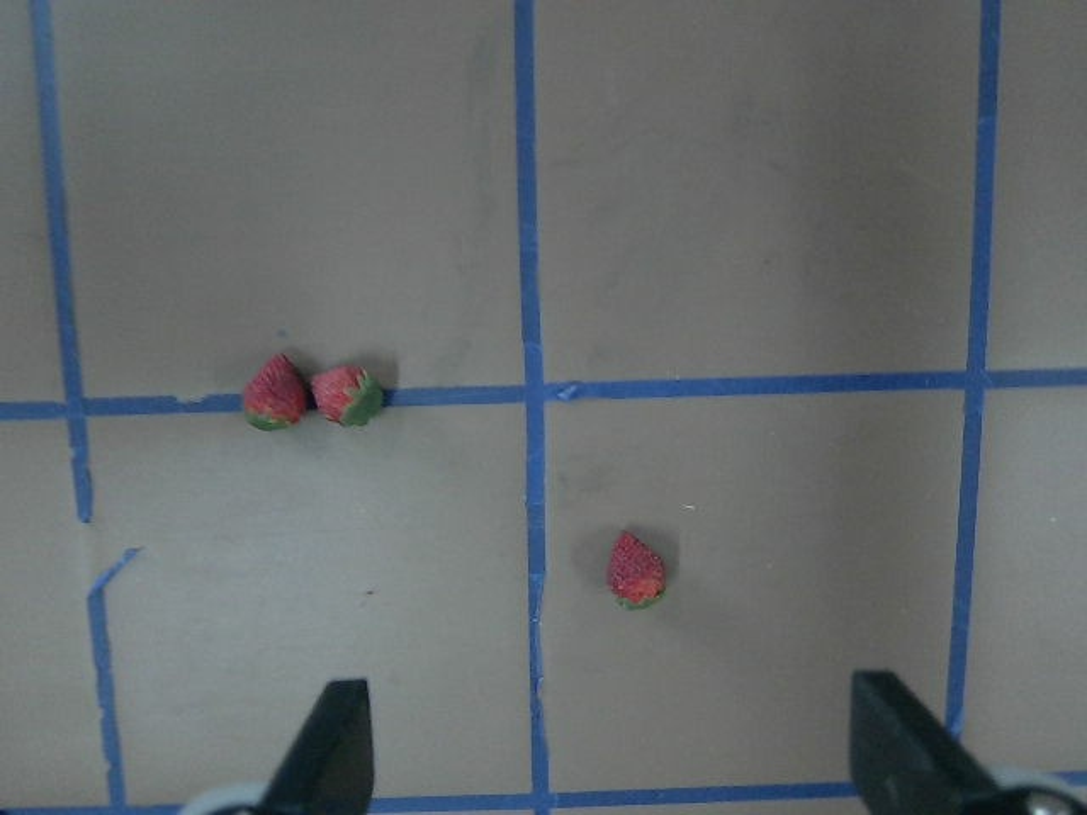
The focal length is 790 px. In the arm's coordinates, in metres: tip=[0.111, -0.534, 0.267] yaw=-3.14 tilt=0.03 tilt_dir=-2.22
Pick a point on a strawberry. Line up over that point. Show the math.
Strawberry: pixel (636, 567)
Where the gripper would land: (565, 477)
Gap right in the picture: about 0.035 m
Gap up in the picture: about -0.045 m
Picture right, in the arm's axes = (cos(yaw), sin(yaw)) = (cos(-3.14), sin(-3.14)) = (-1.000, -0.002)
Picture up, in the arm's axes = (-sin(yaw), cos(yaw)) = (0.002, -1.000)
Move = gap right * picture right + gap up * picture up = 0.035 * (-1.000, -0.002) + (-0.045) * (0.002, -1.000) = (-0.035, 0.045) m
Target = tip + move = (0.111, -0.534) + (-0.035, 0.045) = (0.076, -0.489) m
Length of the move = sqrt((-0.035)^2 + 0.045^2) = 0.057 m
Already lined up (within 0.02 m)? 0.057 >= 0.02, so no
